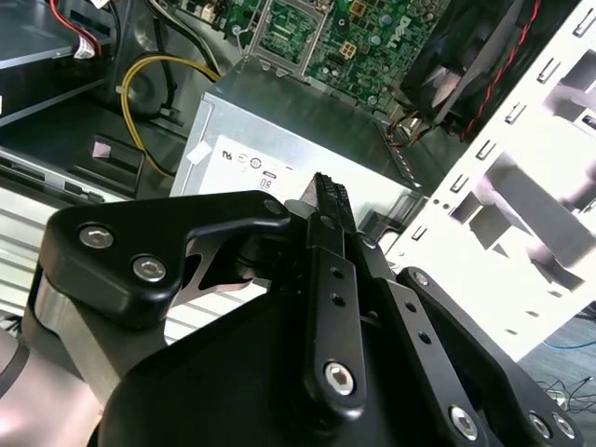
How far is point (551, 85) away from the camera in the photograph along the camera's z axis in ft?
0.57

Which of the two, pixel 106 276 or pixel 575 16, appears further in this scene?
pixel 575 16

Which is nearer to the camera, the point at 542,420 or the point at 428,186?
the point at 542,420

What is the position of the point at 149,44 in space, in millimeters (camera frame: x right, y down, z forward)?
(-132, -158, 326)

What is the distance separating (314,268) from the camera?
91mm

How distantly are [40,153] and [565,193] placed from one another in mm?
477

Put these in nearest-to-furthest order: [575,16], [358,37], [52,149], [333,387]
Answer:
[333,387], [575,16], [52,149], [358,37]

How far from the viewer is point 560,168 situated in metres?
0.37

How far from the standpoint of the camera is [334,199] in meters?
0.15

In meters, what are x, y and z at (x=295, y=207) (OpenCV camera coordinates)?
(-0.001, -0.005, 0.137)

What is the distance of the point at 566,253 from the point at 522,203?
0.08m

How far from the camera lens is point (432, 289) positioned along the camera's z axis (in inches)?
4.49

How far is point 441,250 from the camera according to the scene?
43.8 cm

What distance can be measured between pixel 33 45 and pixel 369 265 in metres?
0.27

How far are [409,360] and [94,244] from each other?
0.07 metres

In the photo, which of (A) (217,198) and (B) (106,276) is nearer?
(B) (106,276)

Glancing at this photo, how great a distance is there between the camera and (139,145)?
0.28 meters

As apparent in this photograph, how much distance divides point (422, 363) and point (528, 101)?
0.533 feet

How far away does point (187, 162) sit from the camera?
0.720 feet

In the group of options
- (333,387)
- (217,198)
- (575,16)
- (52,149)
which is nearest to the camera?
(333,387)

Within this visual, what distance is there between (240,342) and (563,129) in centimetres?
40.4

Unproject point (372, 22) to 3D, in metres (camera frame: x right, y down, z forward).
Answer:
(0.062, -0.164, 0.302)

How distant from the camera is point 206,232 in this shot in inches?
3.64
